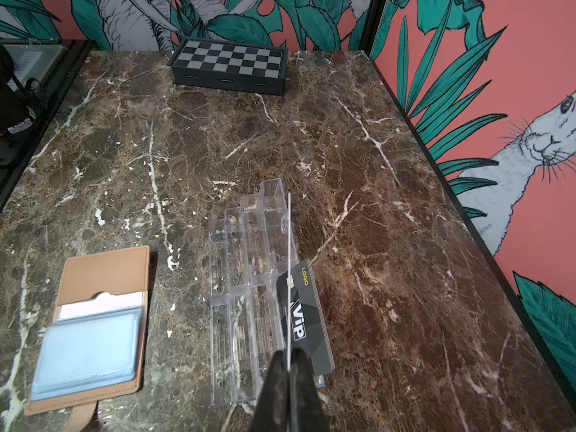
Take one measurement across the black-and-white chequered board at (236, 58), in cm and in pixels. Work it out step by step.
True size ≈ 22.2 cm
Edge pixels: (181, 52), (280, 64)
Size in pixels = √((280 − 181)² + (64 − 52)²) = 100 px
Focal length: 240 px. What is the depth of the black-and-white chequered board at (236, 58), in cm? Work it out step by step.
Distance from the camera = focal length × true size ÷ size in pixels = 240 × 22.2 ÷ 100 = 53.3 cm
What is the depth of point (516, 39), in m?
0.339
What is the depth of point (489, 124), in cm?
38.3
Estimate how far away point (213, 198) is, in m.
0.388
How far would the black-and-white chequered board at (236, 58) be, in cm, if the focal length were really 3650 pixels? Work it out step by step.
Distance from the camera = focal length × true size ÷ size in pixels = 3650 × 22.2 ÷ 100 = 810.3 cm
